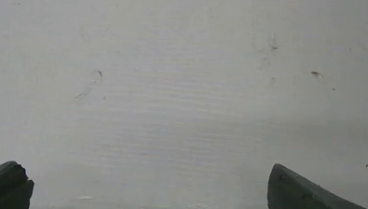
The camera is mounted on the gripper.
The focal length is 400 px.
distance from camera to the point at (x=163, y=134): 196 mm
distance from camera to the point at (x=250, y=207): 179 mm
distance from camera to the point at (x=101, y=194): 180 mm
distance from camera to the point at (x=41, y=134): 193 mm
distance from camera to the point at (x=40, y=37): 222 mm
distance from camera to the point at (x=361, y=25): 232 mm
